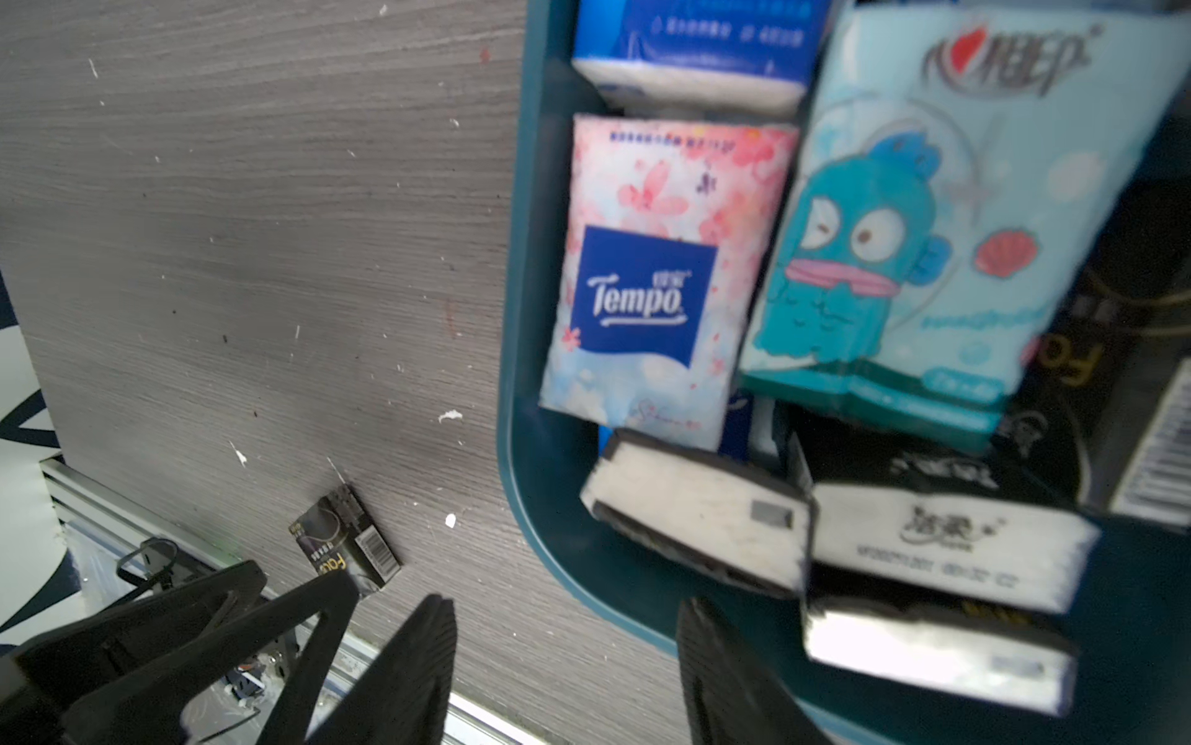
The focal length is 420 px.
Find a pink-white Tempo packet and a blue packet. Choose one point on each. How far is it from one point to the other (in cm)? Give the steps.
Pink-white Tempo packet: at (650, 284), depth ≈ 10.1 cm
Blue packet: at (696, 51), depth ≈ 8.6 cm
Offset in the image plane ≈ 4.2 cm
Depth offset = 10.1 − 8.6 = 1.5 cm
Distance = √(offset in the image plane² + depth offset²) = √(4.2² + 1.5²) = 4.5 cm
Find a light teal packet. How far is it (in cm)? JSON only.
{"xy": [934, 225], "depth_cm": 7.8}
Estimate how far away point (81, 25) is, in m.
0.261
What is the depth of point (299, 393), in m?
0.271
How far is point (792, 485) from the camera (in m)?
0.108
